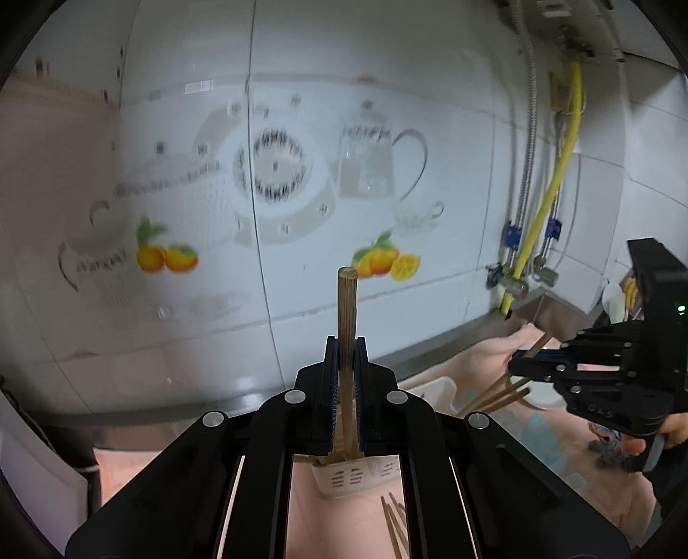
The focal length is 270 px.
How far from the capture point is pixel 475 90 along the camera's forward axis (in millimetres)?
260

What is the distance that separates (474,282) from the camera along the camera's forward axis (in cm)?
41.4

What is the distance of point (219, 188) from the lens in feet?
0.672

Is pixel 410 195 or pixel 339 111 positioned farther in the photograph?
pixel 410 195

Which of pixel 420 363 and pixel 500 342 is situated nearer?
pixel 420 363

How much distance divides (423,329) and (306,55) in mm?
397

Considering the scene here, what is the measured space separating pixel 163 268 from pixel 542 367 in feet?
1.107

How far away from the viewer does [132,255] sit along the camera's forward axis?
189 mm

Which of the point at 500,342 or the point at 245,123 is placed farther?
the point at 500,342

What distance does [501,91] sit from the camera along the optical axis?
0.903 feet

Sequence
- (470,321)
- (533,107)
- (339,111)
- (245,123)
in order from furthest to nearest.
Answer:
(470,321) → (533,107) → (339,111) → (245,123)

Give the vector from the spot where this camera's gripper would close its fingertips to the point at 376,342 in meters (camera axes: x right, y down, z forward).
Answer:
(0.042, 0.057, 0.236)

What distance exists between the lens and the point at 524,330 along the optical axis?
0.496 meters

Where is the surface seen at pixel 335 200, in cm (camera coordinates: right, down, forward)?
(-1.1, -7.7, 25.6)

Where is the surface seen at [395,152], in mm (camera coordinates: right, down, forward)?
(52, -135, 258)

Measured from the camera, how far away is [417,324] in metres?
0.391

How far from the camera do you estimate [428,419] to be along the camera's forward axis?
6.7 cm

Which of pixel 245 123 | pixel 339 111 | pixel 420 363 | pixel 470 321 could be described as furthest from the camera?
pixel 470 321

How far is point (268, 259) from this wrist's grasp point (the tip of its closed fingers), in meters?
0.154

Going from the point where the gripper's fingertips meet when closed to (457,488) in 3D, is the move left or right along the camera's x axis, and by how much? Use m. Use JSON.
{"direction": "right", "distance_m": 0.026}

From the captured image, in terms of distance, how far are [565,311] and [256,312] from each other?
0.678m

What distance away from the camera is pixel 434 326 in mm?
412

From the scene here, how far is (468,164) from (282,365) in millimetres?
359

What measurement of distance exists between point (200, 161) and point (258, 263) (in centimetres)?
11.4

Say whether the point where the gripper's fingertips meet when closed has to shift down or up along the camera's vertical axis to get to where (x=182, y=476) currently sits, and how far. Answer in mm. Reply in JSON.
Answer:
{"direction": "down", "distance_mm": 17}

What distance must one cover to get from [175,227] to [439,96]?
319mm

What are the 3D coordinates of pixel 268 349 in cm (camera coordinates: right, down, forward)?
(-9.2, 8.5, 29.9)
